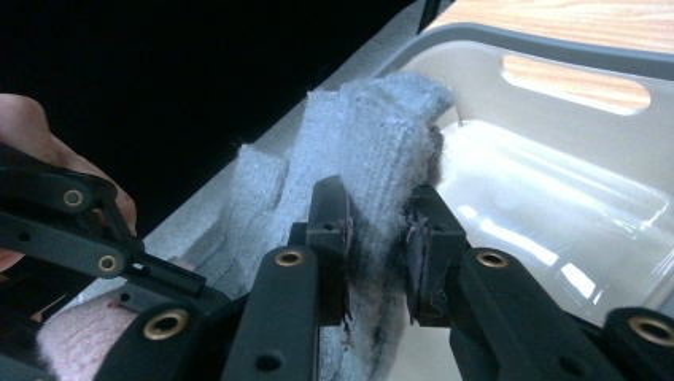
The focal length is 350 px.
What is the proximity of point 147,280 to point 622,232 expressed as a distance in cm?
24.1

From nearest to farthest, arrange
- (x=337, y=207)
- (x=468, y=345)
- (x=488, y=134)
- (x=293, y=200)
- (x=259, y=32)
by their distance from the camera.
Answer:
(x=468, y=345) → (x=337, y=207) → (x=293, y=200) → (x=488, y=134) → (x=259, y=32)

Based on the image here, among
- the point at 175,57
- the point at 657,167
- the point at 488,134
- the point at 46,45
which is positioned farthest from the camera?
the point at 175,57

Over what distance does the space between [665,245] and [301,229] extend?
21.1 cm

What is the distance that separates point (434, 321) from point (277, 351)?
1.81 inches

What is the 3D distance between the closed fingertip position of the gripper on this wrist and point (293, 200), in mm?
34

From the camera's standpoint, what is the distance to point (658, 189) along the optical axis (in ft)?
0.656

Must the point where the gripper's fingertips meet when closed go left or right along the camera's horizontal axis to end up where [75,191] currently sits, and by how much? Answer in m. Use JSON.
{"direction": "left", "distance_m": 0.084}

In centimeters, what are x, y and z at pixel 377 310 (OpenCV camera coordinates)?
(1.1, 3.3, 9.4)

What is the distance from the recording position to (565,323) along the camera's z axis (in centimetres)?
5.3

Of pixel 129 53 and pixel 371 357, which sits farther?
pixel 129 53

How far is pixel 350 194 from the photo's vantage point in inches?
3.98

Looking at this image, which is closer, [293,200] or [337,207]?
[337,207]

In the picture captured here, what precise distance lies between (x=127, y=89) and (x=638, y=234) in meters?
0.641

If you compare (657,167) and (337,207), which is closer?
(337,207)

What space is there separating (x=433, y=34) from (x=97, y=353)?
0.831ft

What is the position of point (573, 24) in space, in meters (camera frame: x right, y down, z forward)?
(0.211, -0.148, 0.306)

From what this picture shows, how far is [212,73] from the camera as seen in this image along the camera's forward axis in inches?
24.17

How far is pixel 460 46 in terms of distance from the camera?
0.239m

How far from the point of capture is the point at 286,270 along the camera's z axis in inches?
2.62

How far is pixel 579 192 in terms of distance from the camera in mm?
219

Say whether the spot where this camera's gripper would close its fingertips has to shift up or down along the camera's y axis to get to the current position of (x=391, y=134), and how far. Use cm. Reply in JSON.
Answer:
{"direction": "up", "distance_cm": 2.2}

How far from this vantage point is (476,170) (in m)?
0.262

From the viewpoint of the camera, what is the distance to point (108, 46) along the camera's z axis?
1.653 feet

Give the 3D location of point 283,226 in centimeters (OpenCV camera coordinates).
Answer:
(-2.0, 1.4, 13.1)

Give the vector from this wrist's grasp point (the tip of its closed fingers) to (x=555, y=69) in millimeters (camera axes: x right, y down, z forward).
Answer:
(116, -76, 83)

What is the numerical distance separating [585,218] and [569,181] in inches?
1.09
